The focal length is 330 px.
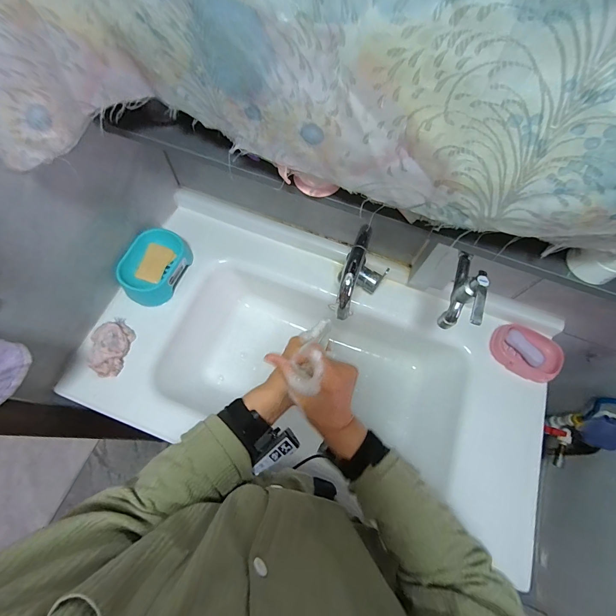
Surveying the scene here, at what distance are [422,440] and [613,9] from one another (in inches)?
26.24

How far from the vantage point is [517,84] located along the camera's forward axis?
0.814 ft

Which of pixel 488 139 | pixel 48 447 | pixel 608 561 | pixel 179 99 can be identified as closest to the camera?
pixel 488 139

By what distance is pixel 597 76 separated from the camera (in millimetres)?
229

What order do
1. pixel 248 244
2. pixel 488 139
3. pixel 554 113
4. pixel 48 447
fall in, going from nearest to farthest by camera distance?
1. pixel 554 113
2. pixel 488 139
3. pixel 248 244
4. pixel 48 447

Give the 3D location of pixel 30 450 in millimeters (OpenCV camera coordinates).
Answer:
(-1047, 538, 1237)

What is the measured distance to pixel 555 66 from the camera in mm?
232

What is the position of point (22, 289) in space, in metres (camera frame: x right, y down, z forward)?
(-0.441, -0.029, 0.505)

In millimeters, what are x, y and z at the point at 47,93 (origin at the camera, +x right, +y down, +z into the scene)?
(-280, -230, 352)

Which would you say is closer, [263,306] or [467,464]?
[467,464]

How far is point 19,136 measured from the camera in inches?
14.13

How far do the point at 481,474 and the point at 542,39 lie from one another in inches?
25.42

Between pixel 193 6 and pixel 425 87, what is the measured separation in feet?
0.709

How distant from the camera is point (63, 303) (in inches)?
23.31

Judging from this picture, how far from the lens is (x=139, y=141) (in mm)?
604

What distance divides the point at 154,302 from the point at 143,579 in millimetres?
530

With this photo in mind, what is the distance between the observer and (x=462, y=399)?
0.664m

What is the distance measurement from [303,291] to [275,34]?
1.890 ft

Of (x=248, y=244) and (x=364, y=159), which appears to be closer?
(x=364, y=159)

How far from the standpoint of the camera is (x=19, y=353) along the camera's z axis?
0.442m

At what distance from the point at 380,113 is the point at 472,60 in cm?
8.1

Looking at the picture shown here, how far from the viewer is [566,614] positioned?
3.388 feet

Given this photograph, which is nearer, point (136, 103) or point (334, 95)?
point (334, 95)
